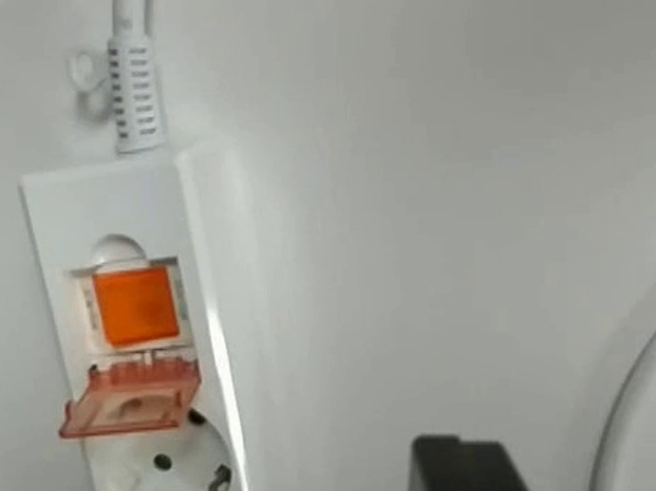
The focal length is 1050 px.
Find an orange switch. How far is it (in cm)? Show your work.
Position in the image: (137, 307)
Opposite edges: (99, 312), (174, 298)
Apparent span = √((174 − 99)² + (312 − 298)²) = 76 px
Physical span ≈ 2.1 cm
Depth = focal length × physical span ÷ apparent span = 1050 × 2.1 ÷ 76 = 29.0 cm
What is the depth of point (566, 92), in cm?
27.9
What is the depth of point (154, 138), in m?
0.28
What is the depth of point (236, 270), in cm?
30.9
